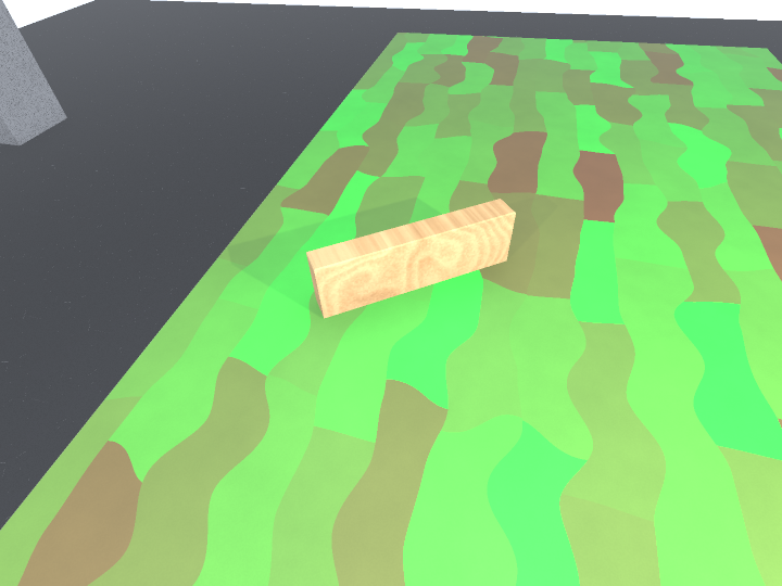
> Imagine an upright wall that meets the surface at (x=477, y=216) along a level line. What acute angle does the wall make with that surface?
89 deg.
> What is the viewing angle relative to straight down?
45 deg.
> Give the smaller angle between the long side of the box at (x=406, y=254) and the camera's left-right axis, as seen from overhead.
22 deg.
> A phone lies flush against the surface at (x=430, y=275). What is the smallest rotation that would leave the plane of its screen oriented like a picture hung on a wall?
0 deg.
